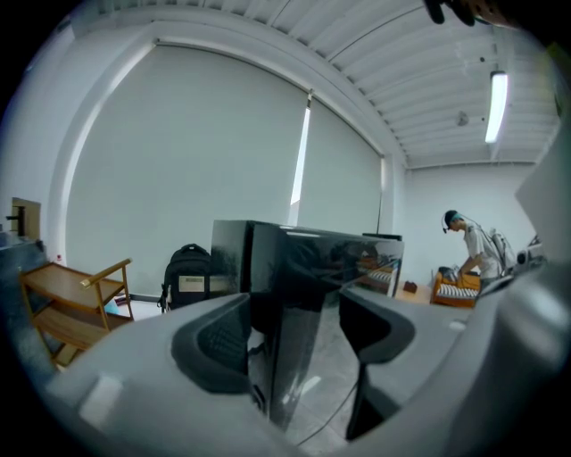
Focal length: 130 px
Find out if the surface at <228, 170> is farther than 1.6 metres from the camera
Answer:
No
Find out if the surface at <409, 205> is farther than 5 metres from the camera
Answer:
No
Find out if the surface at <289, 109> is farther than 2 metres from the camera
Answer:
No
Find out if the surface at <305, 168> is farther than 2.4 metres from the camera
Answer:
No
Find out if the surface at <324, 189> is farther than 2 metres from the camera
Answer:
No
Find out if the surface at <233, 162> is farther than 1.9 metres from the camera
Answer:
No
